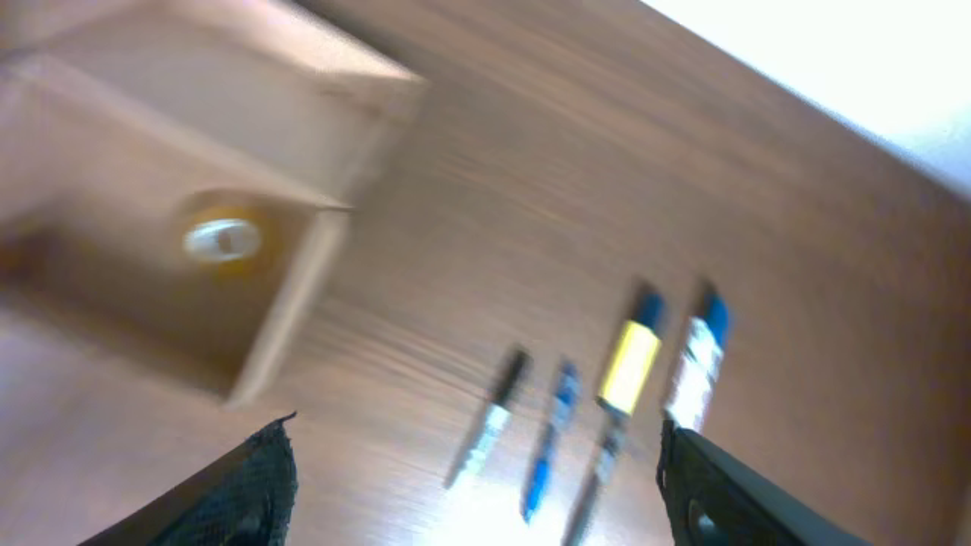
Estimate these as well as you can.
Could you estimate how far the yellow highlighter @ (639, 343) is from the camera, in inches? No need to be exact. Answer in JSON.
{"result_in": 18}
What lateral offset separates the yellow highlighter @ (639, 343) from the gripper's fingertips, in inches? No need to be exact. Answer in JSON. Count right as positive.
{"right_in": 6}
